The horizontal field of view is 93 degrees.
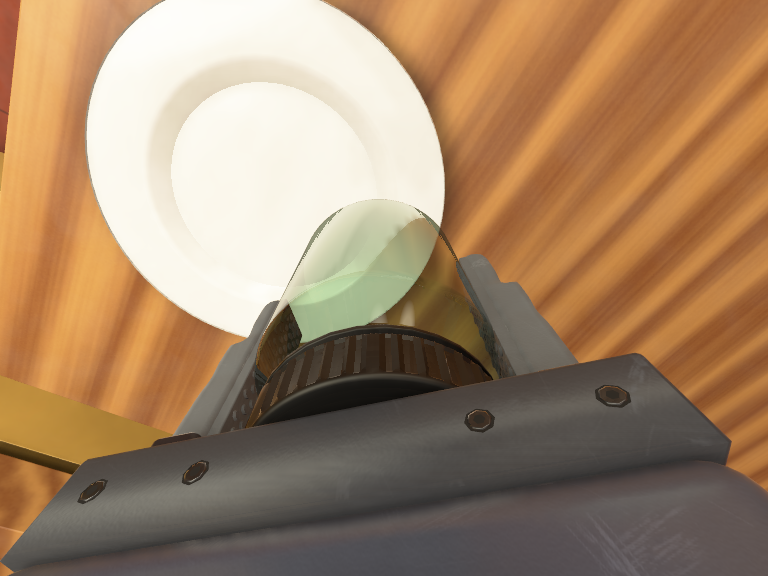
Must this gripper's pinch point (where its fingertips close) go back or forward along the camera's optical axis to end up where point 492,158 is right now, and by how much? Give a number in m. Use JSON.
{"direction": "forward", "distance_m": 0.122}

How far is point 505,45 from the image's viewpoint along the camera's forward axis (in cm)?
24.4

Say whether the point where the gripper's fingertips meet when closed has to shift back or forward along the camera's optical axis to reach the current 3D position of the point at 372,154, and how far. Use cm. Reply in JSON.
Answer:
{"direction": "forward", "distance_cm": 11.2}

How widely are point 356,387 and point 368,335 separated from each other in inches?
0.51

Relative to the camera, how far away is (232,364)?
0.117m

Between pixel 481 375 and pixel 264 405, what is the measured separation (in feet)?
0.151

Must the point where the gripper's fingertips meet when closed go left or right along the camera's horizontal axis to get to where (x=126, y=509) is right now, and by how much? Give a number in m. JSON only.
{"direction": "left", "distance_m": 0.040}

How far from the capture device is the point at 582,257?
318 millimetres

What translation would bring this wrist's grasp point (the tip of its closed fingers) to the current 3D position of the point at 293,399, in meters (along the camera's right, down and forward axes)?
(-0.014, 0.017, -0.087)

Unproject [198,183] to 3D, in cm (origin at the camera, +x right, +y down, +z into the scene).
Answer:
(-14.2, -8.0, 27.9)

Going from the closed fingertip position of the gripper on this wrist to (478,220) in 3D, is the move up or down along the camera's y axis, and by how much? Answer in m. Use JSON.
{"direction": "up", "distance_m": 0.060}

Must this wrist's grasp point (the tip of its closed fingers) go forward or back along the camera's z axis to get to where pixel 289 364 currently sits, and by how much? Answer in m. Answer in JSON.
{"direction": "back", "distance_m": 0.076}

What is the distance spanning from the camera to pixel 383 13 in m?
0.235

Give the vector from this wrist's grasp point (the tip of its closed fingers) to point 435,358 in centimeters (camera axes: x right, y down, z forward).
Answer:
(1.4, 1.0, -8.0)

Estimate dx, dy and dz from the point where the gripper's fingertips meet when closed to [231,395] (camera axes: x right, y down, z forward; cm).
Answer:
(-4.0, 2.6, -5.2)

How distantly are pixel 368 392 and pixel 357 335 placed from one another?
14 millimetres

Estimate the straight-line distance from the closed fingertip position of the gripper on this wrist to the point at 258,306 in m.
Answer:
0.195

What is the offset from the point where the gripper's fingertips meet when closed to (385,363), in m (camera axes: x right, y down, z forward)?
(0.004, 0.010, -0.085)

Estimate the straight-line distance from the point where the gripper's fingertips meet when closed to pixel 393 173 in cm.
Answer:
14.3

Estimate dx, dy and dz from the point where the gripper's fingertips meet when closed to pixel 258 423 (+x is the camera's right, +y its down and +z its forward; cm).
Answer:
(-2.2, 2.2, -8.4)
